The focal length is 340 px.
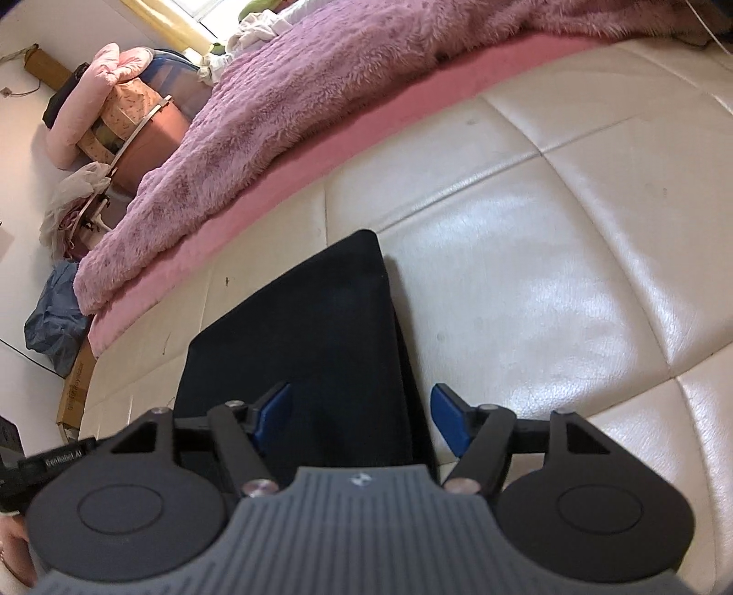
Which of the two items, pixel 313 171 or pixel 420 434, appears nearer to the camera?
pixel 420 434

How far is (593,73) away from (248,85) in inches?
35.55

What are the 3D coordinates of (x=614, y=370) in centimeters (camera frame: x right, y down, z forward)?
(11.6, 2.8, 12.5)

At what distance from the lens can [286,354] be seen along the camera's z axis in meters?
0.20

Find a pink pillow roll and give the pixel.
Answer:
[92,96]

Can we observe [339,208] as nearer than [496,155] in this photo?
No

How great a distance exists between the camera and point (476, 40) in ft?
0.97

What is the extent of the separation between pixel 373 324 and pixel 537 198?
0.440 ft

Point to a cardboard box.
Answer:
[76, 389]

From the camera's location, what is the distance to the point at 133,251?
526 millimetres

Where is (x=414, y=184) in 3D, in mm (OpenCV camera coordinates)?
(41, -106, 267)

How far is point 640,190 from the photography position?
0.14 metres

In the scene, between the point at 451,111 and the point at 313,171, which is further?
the point at 313,171

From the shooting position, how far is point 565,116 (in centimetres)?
20.2

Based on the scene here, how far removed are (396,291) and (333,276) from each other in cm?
4.5

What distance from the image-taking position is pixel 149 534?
0.04 meters

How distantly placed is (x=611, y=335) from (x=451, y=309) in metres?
0.09

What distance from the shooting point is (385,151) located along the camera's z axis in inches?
12.55

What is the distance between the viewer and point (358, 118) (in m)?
0.37
